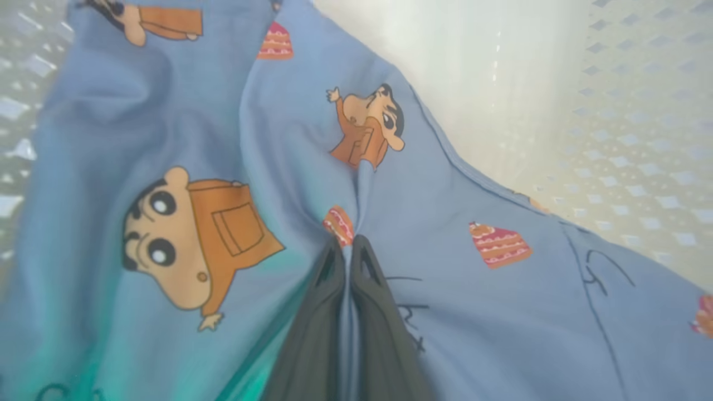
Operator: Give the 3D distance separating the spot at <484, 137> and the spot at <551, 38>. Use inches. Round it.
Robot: 3
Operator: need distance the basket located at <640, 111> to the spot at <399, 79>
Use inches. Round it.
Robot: 5
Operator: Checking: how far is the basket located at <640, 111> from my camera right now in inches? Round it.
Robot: 5
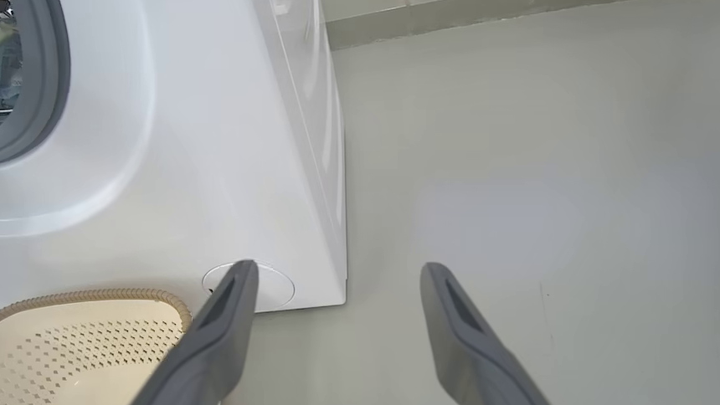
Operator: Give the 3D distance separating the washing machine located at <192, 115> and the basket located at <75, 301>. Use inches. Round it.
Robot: 11
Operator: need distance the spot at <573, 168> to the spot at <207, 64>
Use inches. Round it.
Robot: 21
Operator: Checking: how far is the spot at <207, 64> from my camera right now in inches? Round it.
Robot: 11
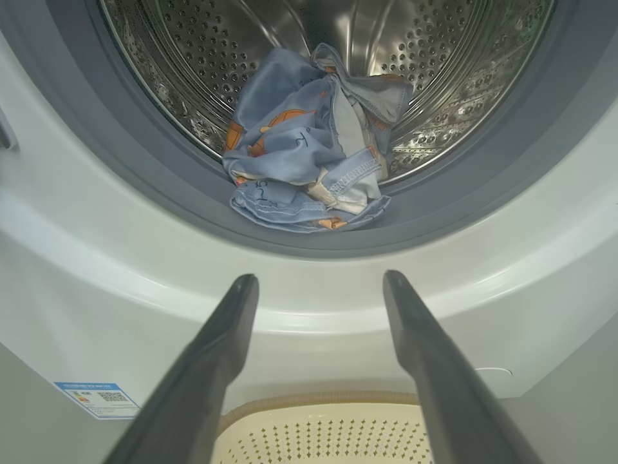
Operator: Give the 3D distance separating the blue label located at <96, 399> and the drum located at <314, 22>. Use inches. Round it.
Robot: 21
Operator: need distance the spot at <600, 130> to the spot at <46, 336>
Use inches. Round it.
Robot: 17
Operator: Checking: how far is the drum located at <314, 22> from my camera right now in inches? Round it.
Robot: 17
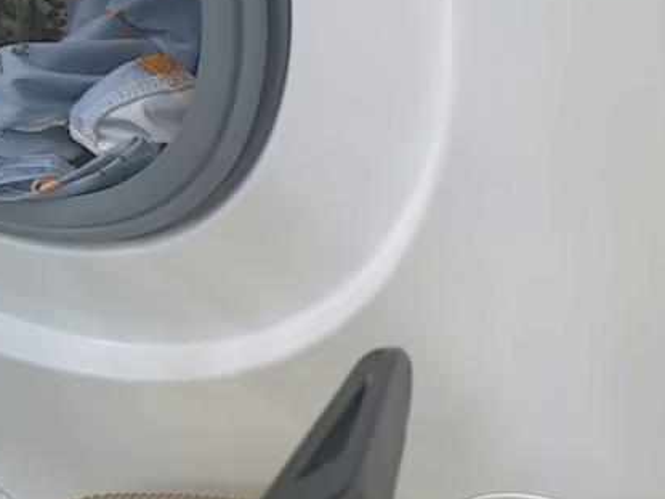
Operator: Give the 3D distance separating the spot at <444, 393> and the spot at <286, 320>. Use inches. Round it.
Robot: 3
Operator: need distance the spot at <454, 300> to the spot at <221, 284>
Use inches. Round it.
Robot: 5
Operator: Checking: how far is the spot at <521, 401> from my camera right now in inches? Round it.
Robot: 13
